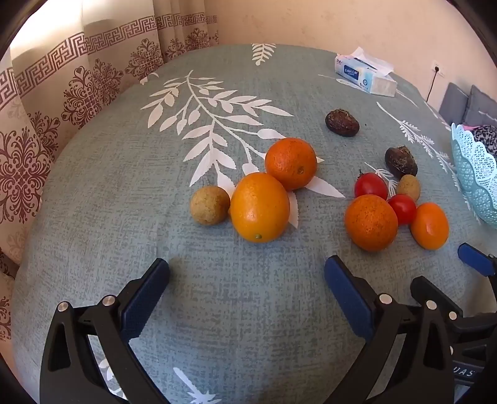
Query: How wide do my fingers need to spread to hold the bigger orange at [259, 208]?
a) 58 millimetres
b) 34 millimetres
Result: b
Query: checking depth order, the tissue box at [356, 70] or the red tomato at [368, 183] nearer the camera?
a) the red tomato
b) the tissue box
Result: a
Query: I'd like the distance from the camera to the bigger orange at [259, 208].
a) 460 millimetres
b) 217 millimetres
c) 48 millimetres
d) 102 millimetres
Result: d
